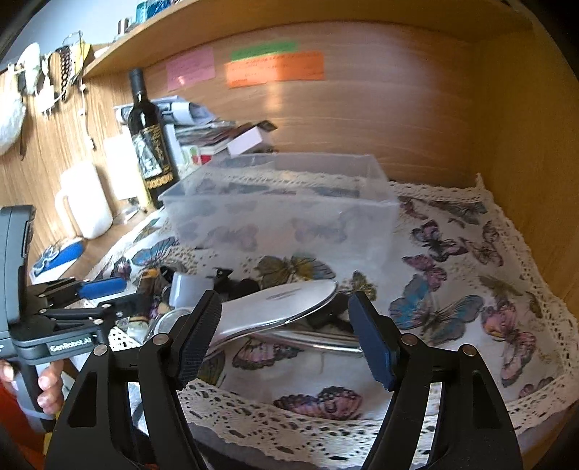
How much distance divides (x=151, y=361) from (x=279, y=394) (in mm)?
102

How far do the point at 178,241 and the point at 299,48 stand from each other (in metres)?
0.413

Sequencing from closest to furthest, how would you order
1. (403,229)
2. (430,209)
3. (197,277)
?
1. (197,277)
2. (403,229)
3. (430,209)

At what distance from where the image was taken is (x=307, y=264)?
0.231 metres

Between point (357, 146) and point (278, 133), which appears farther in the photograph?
point (278, 133)

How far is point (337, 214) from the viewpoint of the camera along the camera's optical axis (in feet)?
0.652

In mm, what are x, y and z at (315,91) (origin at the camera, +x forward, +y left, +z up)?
(364, -61, 290)

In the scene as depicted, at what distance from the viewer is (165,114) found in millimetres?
341

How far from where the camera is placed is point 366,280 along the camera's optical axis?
207 mm

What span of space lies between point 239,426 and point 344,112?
481mm

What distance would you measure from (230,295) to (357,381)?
0.427 feet

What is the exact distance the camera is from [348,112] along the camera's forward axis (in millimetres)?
372

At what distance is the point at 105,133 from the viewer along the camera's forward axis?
0.352 metres

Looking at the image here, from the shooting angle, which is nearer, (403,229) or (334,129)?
(403,229)

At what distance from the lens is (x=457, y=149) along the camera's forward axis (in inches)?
12.87

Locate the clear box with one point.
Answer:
(282,206)

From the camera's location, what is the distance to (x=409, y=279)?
199mm

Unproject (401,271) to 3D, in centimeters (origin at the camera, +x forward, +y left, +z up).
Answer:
(20.9, -12.2, -3.3)
